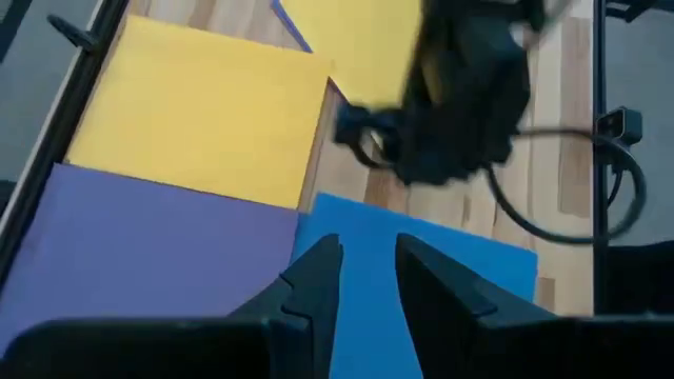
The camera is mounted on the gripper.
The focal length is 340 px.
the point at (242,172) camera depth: 0.454 metres
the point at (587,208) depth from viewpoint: 0.472 metres
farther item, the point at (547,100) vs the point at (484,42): the point at (547,100)
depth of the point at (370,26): 0.526 metres
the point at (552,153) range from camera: 0.491 metres
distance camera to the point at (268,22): 0.520 metres
